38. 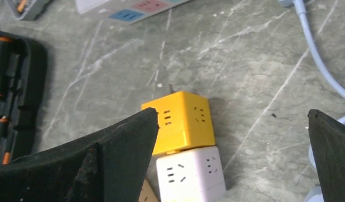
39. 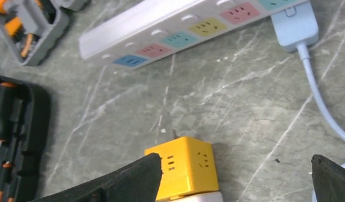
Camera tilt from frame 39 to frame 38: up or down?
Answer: Down
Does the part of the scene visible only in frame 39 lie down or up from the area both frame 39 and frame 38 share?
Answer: Up
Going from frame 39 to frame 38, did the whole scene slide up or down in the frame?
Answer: Up
